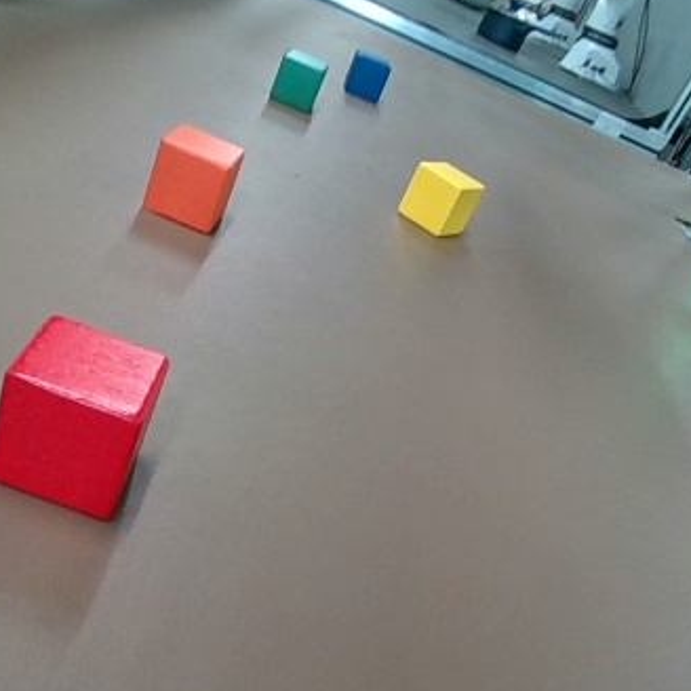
As the image shows it, is the red block at (83, 388) left or right of the yellow cube at (443, 196)? left
Looking at this image, is the red block at (83, 388) placed to the right or the left of the blue cube at (367, 72)? left
Compared with 4 inches, is the yellow cube at (443, 196) wider? Reply YES or NO. NO
Fingers open to 1 inch. Is the red block at (83, 388) narrow enough for them? Reply YES or NO. NO
quick depth q: does the red block at (83, 388) need to go farther from the cam or closer to the cam to get to the blue cube at (367, 72)? farther
So to get the yellow cube at (443, 196) to the red block at (83, 388), are we moving it closer to the camera or farther from the camera? closer
